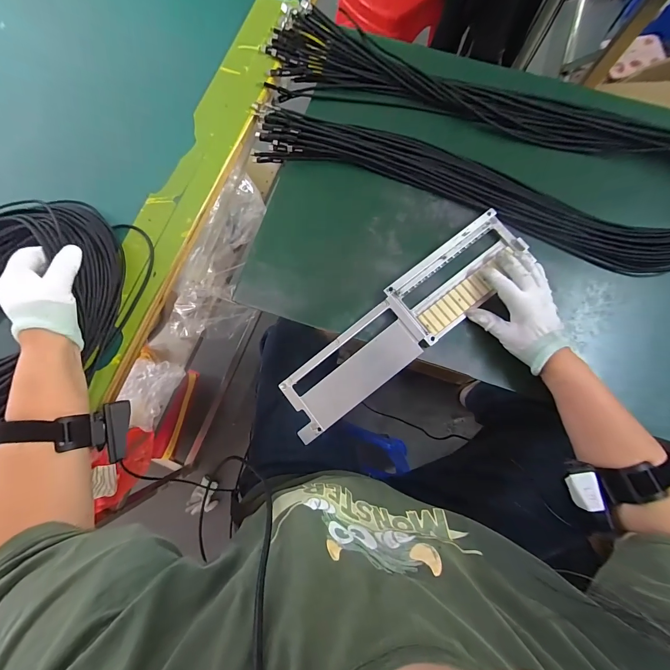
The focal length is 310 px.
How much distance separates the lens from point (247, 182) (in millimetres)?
801

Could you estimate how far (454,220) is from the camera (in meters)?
0.462

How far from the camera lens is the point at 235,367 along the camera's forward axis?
114.0 centimetres

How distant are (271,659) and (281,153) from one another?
0.550 m

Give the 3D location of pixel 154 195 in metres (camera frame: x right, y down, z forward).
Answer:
(-0.267, -0.206, 0.459)

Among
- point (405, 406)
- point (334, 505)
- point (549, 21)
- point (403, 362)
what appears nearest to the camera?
point (334, 505)

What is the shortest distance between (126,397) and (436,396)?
0.997 meters

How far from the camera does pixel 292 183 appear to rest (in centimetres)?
46.3

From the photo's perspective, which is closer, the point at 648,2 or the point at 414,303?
the point at 414,303

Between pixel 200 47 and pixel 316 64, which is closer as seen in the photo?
pixel 316 64

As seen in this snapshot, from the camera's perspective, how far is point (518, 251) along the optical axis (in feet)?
1.429

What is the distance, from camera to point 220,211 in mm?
541

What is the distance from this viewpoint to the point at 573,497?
0.351 meters

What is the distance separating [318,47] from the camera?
19.94 inches

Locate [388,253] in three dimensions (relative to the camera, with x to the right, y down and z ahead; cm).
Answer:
(7.7, -11.8, 45.0)

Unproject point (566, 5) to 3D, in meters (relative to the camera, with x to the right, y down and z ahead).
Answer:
(0.892, -1.268, 1.194)

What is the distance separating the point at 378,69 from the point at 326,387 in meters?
0.512

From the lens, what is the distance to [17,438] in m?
0.299

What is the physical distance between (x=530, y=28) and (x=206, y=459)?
4.927ft

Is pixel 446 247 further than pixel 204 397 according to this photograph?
No

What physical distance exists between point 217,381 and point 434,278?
3.038 feet

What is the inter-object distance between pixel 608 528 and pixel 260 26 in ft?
2.742

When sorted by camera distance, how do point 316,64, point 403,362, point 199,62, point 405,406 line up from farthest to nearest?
1. point 405,406
2. point 199,62
3. point 316,64
4. point 403,362
